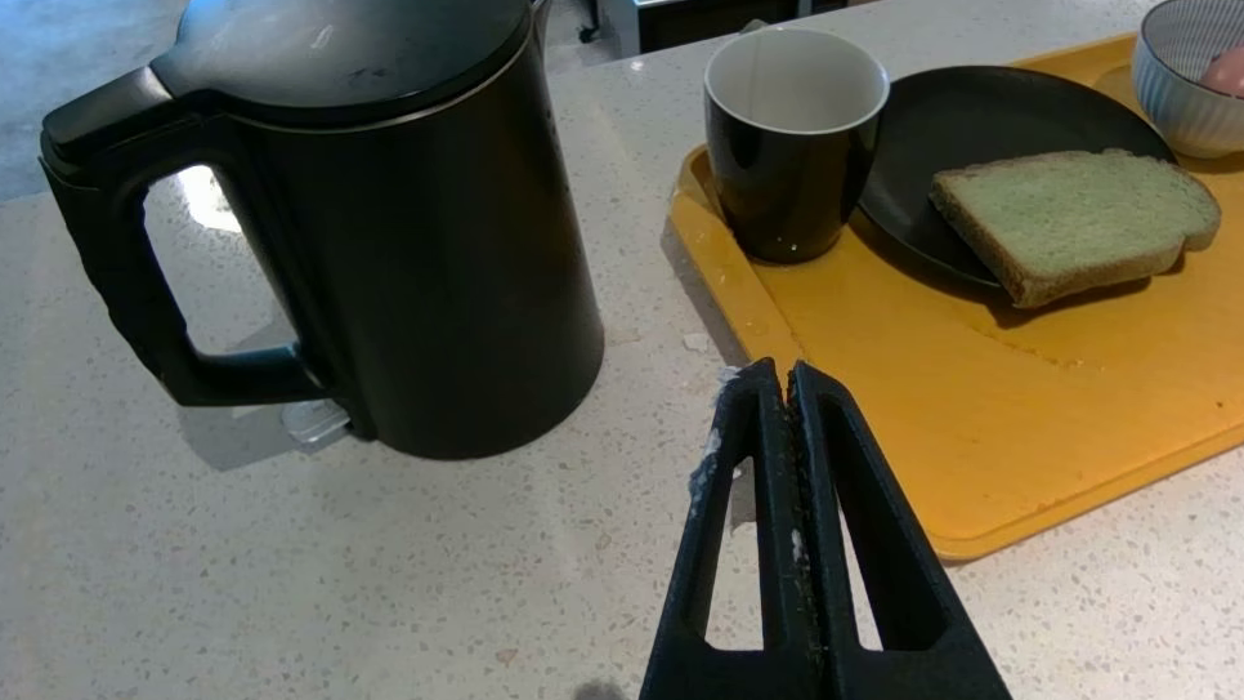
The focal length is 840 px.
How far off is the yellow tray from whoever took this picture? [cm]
about 42.2cm
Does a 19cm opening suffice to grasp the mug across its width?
yes
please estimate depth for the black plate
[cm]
about 53.3cm
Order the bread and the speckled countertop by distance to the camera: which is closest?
the speckled countertop
